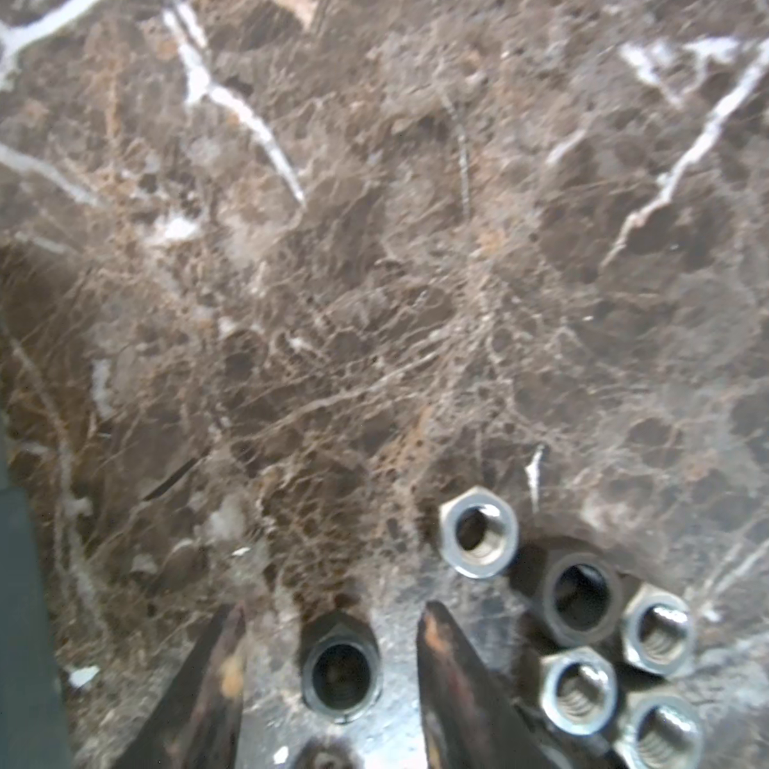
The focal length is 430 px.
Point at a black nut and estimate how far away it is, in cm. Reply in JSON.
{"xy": [343, 671], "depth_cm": 11.5}
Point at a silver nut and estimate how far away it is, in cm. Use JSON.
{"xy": [479, 530], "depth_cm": 12.6}
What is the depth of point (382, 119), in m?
0.136
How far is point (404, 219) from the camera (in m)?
0.133
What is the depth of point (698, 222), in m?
0.143
